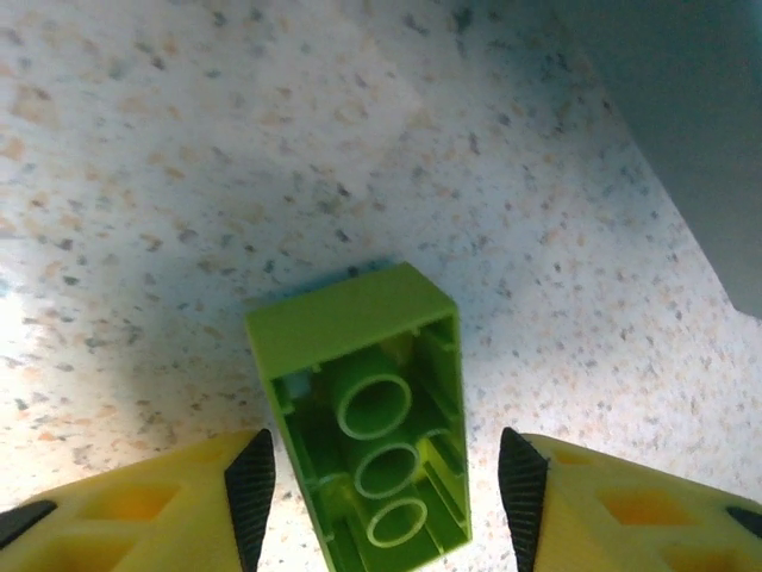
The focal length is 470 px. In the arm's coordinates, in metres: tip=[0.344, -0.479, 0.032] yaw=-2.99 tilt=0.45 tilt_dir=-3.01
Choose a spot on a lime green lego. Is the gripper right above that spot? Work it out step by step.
Lime green lego: pixel (363, 417)
Where the gripper would land: (387, 455)
Error right in the image ~ -0.006 m
Error up in the image ~ 0.016 m
Image right, in the arm's axes = (cos(yaw), sin(yaw)) = (cos(-2.99), sin(-2.99)) = (-0.989, -0.151)
Image up, in the arm's axes = (-sin(yaw), cos(yaw)) = (0.151, -0.989)
Move = error right * image right + error up * image up = -0.006 * (-0.989, -0.151) + 0.016 * (0.151, -0.989) = (0.008, -0.015) m
Goal = tip + move = (0.344, -0.479) + (0.008, -0.015) = (0.352, -0.494) m
Distance to move = sqrt(0.008**2 + (-0.015)**2) = 0.017 m
Lined up (within 0.02 m)? 0.017 < 0.02, so yes
